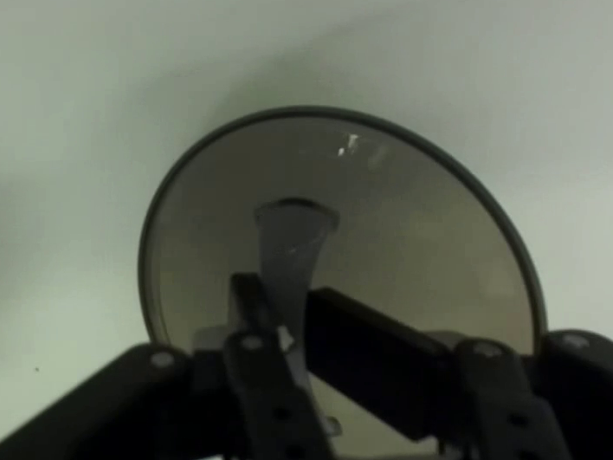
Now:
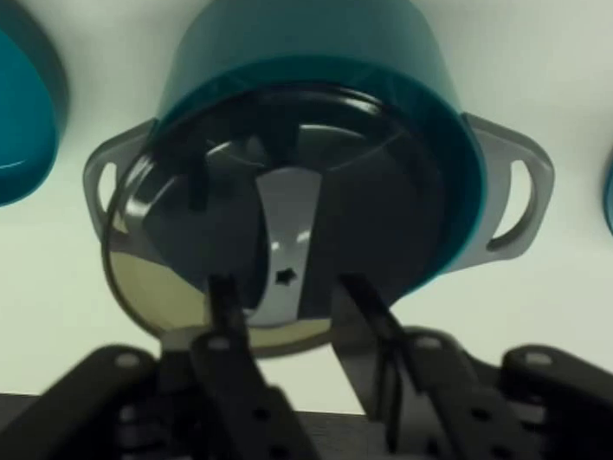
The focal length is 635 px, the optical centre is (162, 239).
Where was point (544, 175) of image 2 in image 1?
out of view
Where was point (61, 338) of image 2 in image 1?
out of view
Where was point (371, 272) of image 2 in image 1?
moved
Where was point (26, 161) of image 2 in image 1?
out of view
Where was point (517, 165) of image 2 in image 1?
out of view
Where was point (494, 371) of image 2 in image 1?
on the gripper
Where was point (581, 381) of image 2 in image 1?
on the gripper
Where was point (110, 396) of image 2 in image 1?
on the gripper
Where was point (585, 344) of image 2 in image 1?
out of view
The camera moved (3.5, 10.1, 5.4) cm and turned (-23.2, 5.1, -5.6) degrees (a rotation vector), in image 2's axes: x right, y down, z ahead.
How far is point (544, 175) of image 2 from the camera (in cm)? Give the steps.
In image 1: out of view, so can't triangulate
Depth ≈ 18.7 cm
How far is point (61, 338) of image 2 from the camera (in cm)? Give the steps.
In image 1: out of view, so can't triangulate
Depth ≈ 41.6 cm
